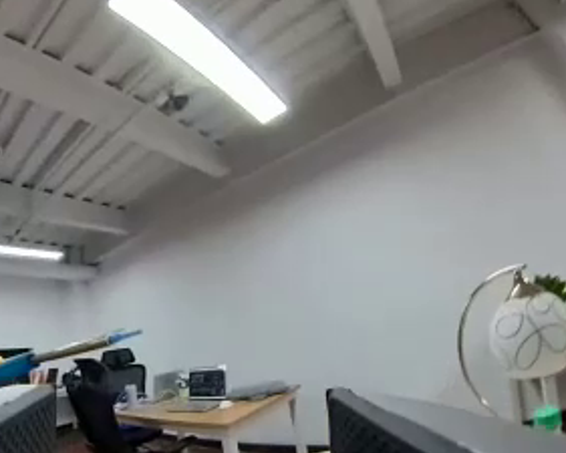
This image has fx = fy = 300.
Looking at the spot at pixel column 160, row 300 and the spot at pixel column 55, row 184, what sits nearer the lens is the spot at pixel column 55, row 184.
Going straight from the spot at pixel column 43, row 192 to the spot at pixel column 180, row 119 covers 1.85 meters.
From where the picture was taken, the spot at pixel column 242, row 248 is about 3.01 meters away.
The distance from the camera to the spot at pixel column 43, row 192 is 2.71 meters.
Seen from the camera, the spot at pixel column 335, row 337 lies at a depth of 2.53 meters.
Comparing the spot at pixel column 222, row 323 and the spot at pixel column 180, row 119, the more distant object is the spot at pixel column 222, row 323.
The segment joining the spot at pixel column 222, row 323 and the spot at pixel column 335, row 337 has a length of 1.16 meters.
